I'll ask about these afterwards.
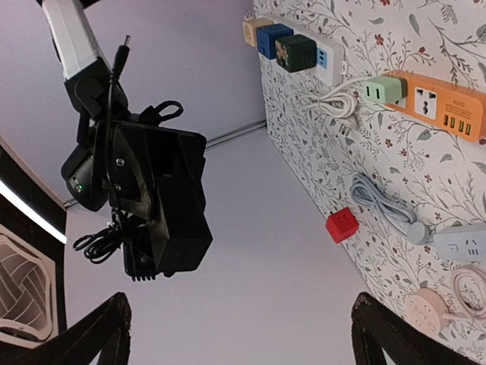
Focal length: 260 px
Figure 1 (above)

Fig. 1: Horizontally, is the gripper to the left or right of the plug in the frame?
Left

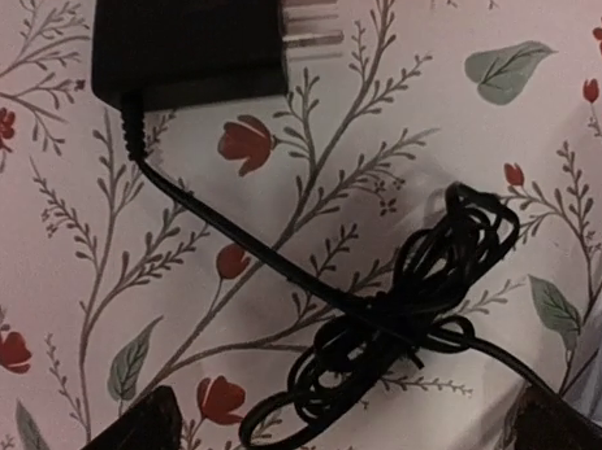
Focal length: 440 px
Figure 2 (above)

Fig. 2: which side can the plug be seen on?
Left

